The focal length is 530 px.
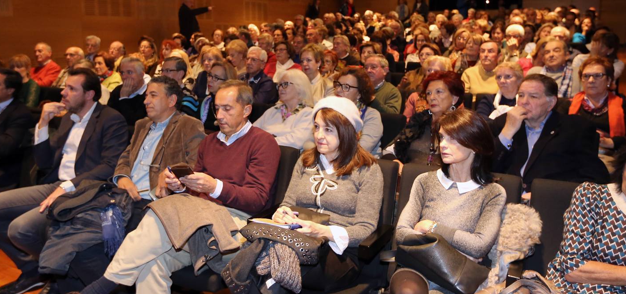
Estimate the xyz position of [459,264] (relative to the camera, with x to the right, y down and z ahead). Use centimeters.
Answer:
(55, 44, 198)

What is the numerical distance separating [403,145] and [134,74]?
242cm

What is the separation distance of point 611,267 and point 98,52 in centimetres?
766

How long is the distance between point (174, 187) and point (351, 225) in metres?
0.95

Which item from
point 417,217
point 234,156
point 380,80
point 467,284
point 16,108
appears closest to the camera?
point 467,284

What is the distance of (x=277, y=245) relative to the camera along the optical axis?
2.14 metres

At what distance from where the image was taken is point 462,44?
674cm

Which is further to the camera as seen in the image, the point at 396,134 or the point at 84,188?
the point at 396,134

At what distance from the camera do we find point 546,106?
278cm

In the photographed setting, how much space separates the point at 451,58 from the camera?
677cm

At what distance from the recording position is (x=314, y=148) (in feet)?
8.83

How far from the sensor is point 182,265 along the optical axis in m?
2.53

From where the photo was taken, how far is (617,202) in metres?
1.97

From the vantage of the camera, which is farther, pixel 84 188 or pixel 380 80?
pixel 380 80

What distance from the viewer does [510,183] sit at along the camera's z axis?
2.29 meters

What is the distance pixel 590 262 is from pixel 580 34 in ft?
27.4

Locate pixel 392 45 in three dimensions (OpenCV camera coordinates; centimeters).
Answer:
(136, -173, 910)

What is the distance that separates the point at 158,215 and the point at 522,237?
157cm

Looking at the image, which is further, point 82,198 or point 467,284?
point 82,198

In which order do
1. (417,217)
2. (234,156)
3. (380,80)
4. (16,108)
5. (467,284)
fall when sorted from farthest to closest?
(380,80)
(16,108)
(234,156)
(417,217)
(467,284)

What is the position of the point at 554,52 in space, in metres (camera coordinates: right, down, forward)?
(2.18, -0.85, 4.84)

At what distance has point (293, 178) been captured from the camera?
266cm

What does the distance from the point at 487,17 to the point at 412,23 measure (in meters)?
2.68
